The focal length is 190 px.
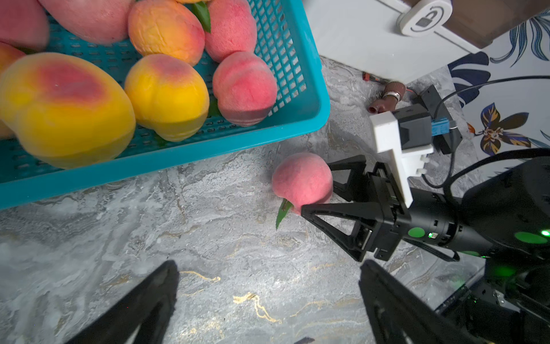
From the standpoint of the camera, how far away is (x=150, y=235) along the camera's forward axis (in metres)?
0.22

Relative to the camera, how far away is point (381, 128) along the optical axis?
192mm

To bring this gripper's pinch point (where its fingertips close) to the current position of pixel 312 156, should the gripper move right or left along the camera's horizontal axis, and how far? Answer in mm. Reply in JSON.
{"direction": "right", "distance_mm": 52}

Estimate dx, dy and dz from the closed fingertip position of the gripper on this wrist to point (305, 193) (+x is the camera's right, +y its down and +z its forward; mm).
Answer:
(41, -17, 131)

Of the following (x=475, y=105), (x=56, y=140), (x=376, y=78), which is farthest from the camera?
(x=475, y=105)

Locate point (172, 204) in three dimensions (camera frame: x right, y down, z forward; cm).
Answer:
(-11.8, 4.6, 23.1)

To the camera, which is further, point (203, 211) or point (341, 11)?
point (341, 11)

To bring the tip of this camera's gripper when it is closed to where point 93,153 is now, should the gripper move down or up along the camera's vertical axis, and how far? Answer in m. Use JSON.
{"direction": "up", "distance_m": 0.057}

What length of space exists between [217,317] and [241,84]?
254mm

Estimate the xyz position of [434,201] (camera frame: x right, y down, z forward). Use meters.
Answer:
(0.195, 0.043, 0.228)

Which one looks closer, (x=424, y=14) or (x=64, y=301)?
(x=64, y=301)

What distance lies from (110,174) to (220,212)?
5.49 inches

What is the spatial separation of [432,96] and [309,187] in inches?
16.53

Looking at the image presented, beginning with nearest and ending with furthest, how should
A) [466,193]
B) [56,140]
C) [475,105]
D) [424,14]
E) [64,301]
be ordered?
1. [56,140]
2. [64,301]
3. [466,193]
4. [424,14]
5. [475,105]

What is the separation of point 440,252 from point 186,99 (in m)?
0.33

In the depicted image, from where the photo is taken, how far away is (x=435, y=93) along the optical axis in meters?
0.44

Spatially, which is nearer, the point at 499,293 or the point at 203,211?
the point at 203,211

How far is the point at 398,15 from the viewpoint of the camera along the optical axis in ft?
0.87

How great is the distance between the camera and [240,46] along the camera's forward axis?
0.773 feet

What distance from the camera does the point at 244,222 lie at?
0.849ft

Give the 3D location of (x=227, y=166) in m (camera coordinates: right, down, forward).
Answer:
(-0.059, 0.005, 0.262)

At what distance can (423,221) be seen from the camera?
0.21 metres

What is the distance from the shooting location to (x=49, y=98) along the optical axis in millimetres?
124

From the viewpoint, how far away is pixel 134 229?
213 mm

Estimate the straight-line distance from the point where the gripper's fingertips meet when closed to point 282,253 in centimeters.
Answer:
18.9

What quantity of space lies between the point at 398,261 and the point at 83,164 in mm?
457

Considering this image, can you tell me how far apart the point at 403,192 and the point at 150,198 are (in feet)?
0.94
